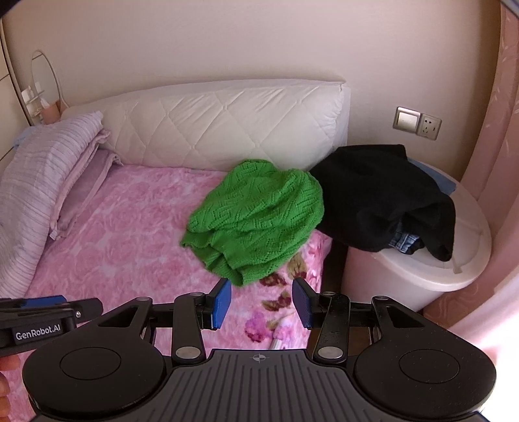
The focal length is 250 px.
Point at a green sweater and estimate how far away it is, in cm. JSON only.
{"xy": [256, 217], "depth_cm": 58.7}
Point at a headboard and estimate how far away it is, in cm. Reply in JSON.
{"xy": [226, 127], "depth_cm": 69.4}
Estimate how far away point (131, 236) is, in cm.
70.6
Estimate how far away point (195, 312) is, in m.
0.083
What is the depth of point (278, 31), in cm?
59.1
